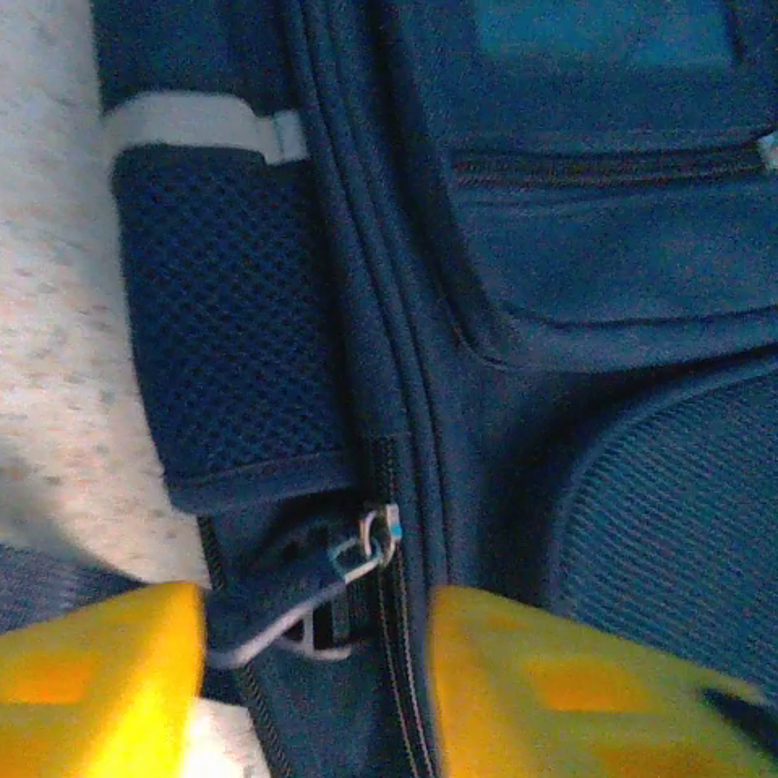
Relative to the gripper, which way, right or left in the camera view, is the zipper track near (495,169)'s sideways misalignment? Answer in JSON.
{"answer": "right"}
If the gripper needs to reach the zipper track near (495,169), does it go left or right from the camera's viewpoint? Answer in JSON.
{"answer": "right"}
